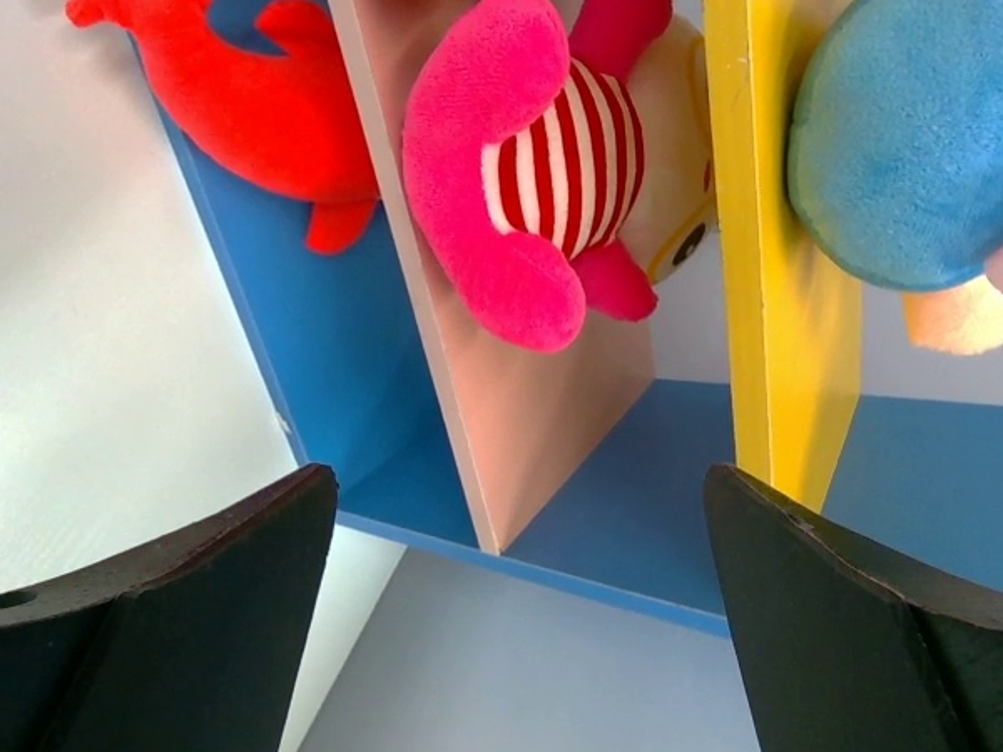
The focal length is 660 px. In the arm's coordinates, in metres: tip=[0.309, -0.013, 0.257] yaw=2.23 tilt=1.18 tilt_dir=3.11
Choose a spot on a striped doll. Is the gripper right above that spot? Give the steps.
Striped doll: pixel (559, 151)
Going straight down, the gripper lands at: (48, 406)
Gap right in the image ~ 0.083 m
Gap up in the image ~ 0.097 m
Image right, in the arm's axes = (cos(yaw), sin(yaw)) = (cos(2.23), sin(2.23)) = (-0.612, 0.790)
Image up, in the arm's axes = (-sin(yaw), cos(yaw)) = (-0.790, -0.612)
Move = gap right * image right + gap up * image up = 0.083 * (-0.612, 0.790) + 0.097 * (-0.790, -0.612) = (-0.127, 0.006) m
Target = tip + move = (0.309, -0.013) + (-0.127, 0.006) = (0.182, -0.007) m
Distance to move = sqrt((-0.127)**2 + 0.006**2) = 0.127 m
Lined up (within 0.02 m)? 0.127 >= 0.02, so no
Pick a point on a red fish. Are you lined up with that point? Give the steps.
Red fish: pixel (276, 117)
Going straight down, the gripper lands at: (48, 406)
Gap right in the image ~ 0.072 m
Gap up in the image ~ 0.129 m
Image right, in the arm's axes = (cos(yaw), sin(yaw)) = (cos(2.23), sin(2.23)) = (-0.612, 0.790)
Image up, in the arm's axes = (-sin(yaw), cos(yaw)) = (-0.790, -0.612)
Move = gap right * image right + gap up * image up = 0.072 * (-0.612, 0.790) + 0.129 * (-0.790, -0.612) = (-0.146, -0.022) m
Target = tip + move = (0.309, -0.013) + (-0.146, -0.022) = (0.163, -0.035) m
Distance to move = sqrt((-0.146)**2 + (-0.022)**2) = 0.148 m
Lined up (within 0.02 m)? 0.148 >= 0.02, so no
